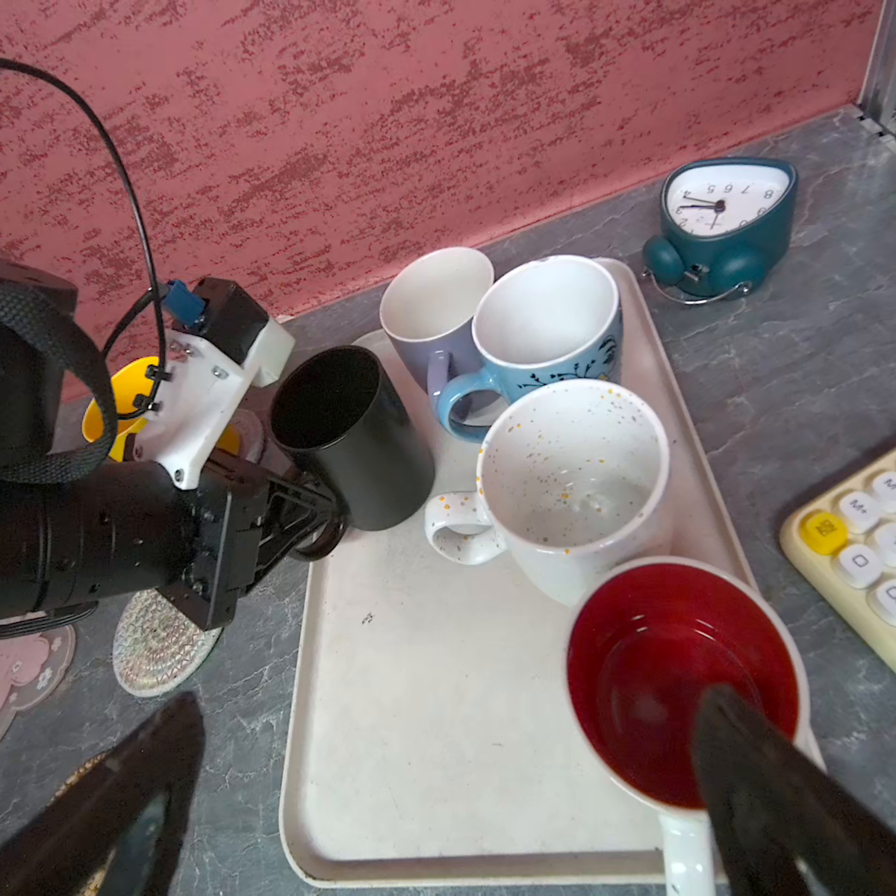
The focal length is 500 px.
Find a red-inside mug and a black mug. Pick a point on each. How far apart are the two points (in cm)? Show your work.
Red-inside mug: at (664, 667), depth ≈ 25.1 cm
Black mug: at (355, 443), depth ≈ 30.2 cm
Gap across the image ≈ 19.4 cm
Depth gap = 30.2 − 25.1 = 5.1 cm
Straight-line distance = √(gap across the image² + depth gap²) = √(19.4² + 5.1²) = 20.1 cm
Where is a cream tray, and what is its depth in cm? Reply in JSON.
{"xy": [402, 775], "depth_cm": 27.7}
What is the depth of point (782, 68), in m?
0.44
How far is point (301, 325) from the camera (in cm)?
56.1
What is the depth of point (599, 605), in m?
0.22
